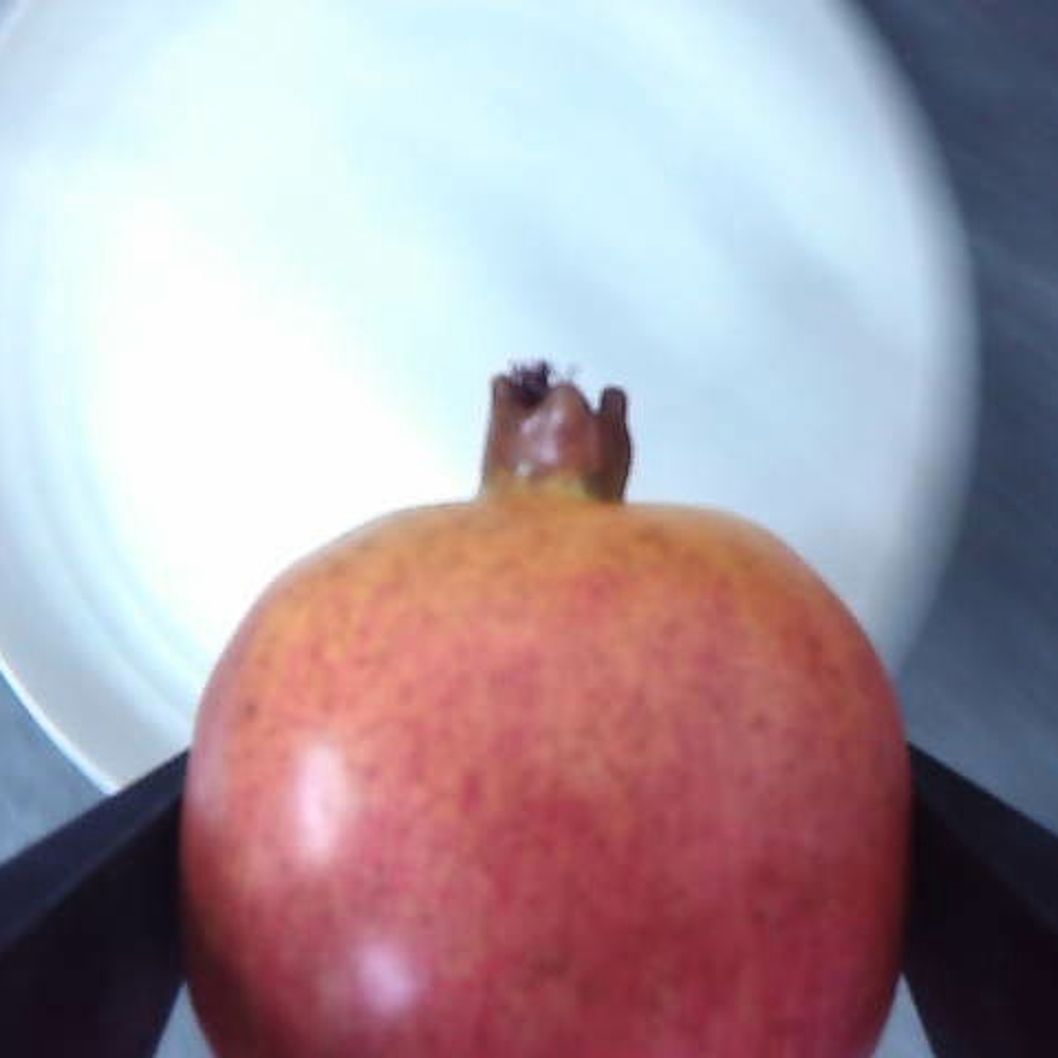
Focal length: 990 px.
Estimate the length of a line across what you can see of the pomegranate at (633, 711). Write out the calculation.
Real size: about 6.2 cm
Endpoints: (201, 711), (895, 711)
Apparent size = 895 - 201 = 694 px
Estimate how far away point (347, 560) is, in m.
0.090
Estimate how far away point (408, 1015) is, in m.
0.073
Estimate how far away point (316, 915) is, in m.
0.075
